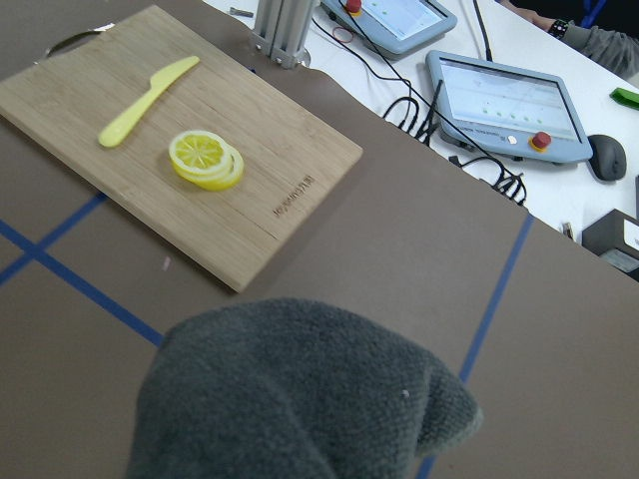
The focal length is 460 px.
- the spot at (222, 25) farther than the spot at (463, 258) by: 8.9 centimeters
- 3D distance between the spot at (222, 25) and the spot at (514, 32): 72.0 centimeters
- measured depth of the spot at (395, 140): 60.0 centimeters
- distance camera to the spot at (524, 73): 90.0 centimeters
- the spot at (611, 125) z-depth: 94.6 centimeters
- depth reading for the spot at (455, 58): 86.5 centimeters
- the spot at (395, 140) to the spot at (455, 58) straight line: 37.2 centimeters
